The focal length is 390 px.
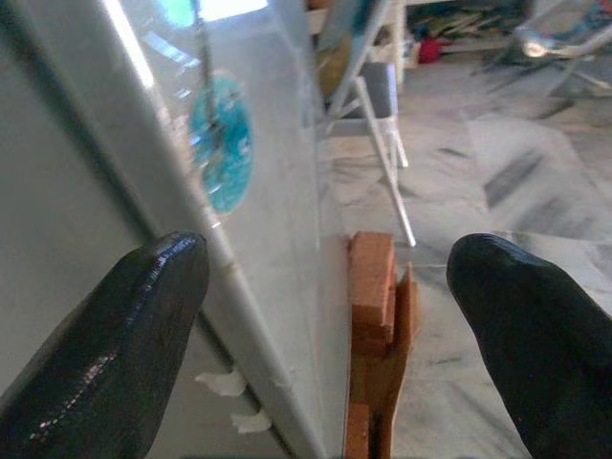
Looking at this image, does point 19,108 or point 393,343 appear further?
point 393,343

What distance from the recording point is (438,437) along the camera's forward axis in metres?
0.741

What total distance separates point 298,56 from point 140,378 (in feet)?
1.576

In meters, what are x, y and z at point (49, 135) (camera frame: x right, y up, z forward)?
(-0.104, 0.038, 0.156)

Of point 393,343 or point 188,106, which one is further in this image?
point 393,343

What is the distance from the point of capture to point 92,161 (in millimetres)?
165

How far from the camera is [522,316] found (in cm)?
7.3

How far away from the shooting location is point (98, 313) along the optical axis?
6.3 centimetres

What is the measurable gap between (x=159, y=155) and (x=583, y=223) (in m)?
1.181

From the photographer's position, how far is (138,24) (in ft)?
0.493

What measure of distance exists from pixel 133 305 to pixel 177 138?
0.121m

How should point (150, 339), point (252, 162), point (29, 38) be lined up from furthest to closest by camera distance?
point (252, 162)
point (29, 38)
point (150, 339)

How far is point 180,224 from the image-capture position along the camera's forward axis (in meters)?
0.189

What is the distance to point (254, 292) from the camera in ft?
0.801

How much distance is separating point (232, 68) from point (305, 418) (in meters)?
0.306

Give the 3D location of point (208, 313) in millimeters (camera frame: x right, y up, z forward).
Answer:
(-61, -51, 239)

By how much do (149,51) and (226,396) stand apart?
0.264 metres

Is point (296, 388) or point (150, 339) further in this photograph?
point (296, 388)

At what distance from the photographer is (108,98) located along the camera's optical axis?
147 mm

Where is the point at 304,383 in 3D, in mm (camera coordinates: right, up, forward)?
(-4, -141, 355)

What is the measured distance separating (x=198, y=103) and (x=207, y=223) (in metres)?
0.058

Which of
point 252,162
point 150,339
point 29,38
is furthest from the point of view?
point 252,162

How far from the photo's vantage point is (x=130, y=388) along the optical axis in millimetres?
63
